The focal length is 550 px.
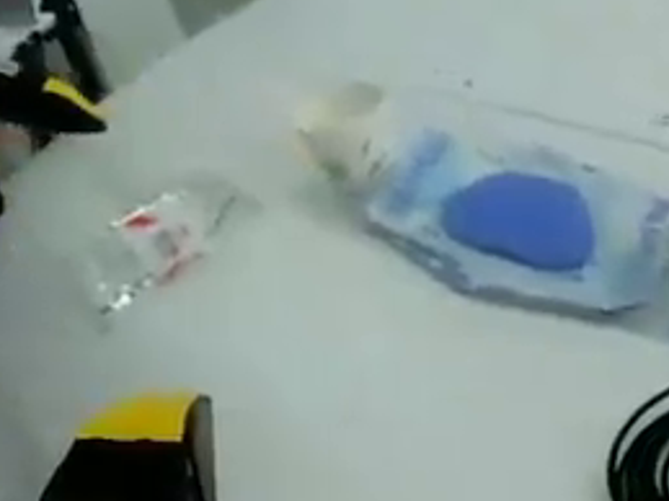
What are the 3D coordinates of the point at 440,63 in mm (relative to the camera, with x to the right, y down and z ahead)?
(110, -201, 554)

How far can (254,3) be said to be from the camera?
870mm

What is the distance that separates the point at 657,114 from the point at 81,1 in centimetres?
207.2

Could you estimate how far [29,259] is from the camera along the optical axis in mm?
530

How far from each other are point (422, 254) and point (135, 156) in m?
0.391

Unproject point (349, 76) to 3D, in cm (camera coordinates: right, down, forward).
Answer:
(1.3, -19.2, 58.7)

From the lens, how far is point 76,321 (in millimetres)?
443

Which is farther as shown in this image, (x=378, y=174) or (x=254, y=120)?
(x=254, y=120)

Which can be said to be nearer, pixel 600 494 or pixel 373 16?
pixel 600 494

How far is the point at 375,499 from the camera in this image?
27.5 cm

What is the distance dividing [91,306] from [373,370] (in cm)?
26.8

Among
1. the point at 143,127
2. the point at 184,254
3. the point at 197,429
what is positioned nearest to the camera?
the point at 197,429

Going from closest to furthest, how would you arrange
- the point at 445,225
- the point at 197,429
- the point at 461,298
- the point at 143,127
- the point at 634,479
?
the point at 197,429 < the point at 634,479 < the point at 461,298 < the point at 445,225 < the point at 143,127

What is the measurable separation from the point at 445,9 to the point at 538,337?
0.504 metres

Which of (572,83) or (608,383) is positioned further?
(572,83)

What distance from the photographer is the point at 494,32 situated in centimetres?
57.3

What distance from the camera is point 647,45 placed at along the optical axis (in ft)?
1.560

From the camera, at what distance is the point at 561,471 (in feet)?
0.822

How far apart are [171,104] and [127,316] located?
13.43 inches

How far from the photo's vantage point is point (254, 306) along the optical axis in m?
0.397

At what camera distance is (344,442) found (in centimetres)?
30.4

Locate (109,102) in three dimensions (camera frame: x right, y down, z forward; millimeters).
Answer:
(-345, -200, 748)

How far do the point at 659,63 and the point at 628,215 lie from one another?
0.784ft
